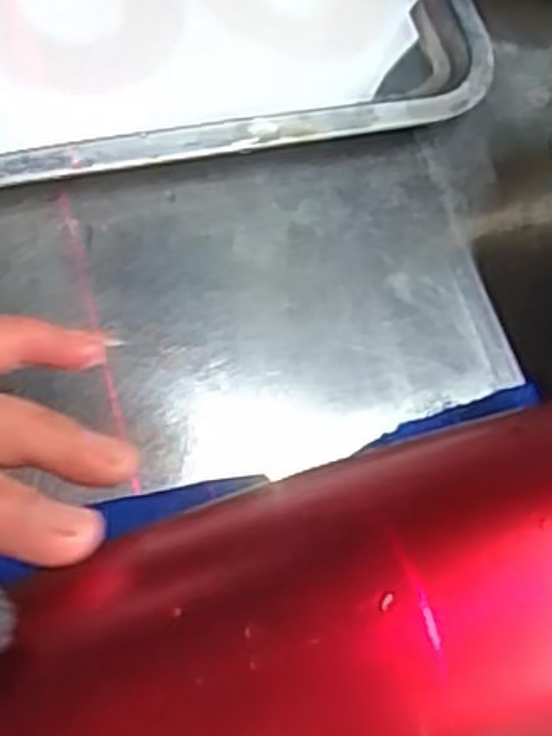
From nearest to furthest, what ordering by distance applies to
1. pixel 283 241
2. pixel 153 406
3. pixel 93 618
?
pixel 93 618 < pixel 153 406 < pixel 283 241

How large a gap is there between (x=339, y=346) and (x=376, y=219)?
0.187ft

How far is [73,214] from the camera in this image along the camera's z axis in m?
0.36

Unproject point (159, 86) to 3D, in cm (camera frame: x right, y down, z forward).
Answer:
(-4.5, -10.9, 38.9)

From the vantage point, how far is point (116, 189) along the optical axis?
372mm

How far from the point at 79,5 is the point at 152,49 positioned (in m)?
0.03

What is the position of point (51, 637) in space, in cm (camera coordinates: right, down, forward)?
(-4.7, 5.6, 21.6)

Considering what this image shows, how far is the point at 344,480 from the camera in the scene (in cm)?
23.0

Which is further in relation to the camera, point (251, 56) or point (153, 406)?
point (251, 56)

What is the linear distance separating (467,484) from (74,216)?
0.637ft

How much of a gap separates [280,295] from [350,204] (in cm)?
5.2

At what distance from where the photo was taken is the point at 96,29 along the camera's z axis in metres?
0.39

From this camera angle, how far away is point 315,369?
1.193 ft

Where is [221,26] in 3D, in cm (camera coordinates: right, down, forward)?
(-2.2, -13.9, 40.8)

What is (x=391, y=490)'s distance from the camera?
0.23m

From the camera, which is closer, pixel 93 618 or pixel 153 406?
pixel 93 618

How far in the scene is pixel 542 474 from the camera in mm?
224

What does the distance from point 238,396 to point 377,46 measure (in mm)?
168

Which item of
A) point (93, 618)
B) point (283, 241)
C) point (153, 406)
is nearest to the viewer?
point (93, 618)

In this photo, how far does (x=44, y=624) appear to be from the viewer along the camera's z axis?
216mm

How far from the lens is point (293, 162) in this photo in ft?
1.29

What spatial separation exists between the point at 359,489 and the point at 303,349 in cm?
14.2

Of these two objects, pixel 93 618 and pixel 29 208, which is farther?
pixel 29 208
